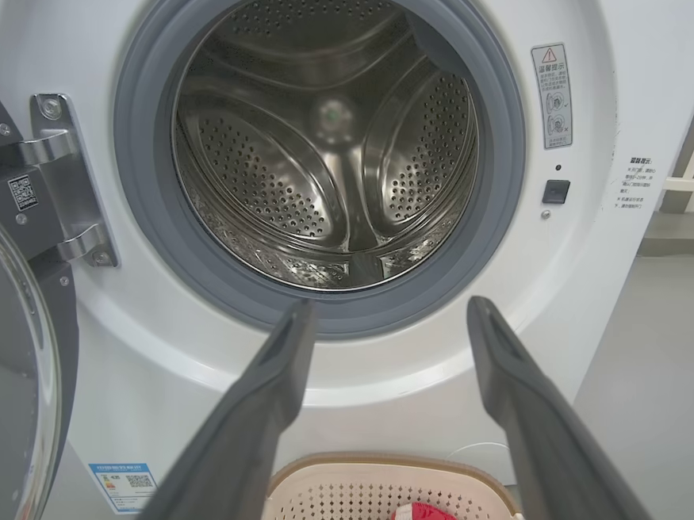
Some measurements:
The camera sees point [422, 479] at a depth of 0.444m.
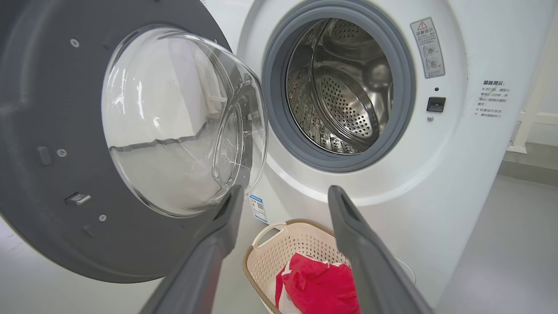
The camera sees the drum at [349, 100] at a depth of 0.736m.
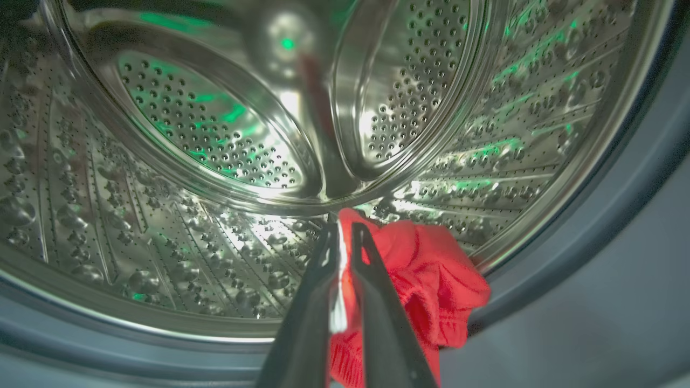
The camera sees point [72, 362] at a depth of 0.131m.
